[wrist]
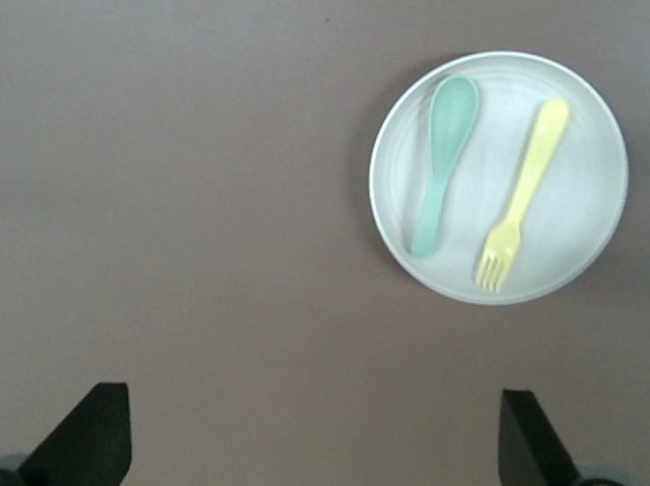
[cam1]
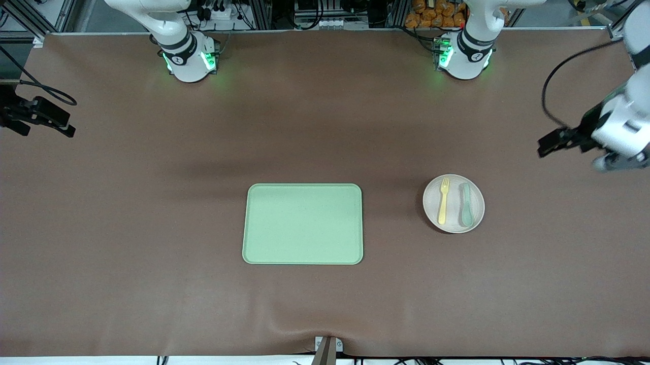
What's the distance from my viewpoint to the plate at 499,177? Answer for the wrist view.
The camera is 508 millimeters from the plate at 499,177.
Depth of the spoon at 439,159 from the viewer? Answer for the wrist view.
The depth is 497 millimeters.
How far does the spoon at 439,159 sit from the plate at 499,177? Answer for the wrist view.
~53 millimeters
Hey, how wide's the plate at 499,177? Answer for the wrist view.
That'd be about 207 millimeters.
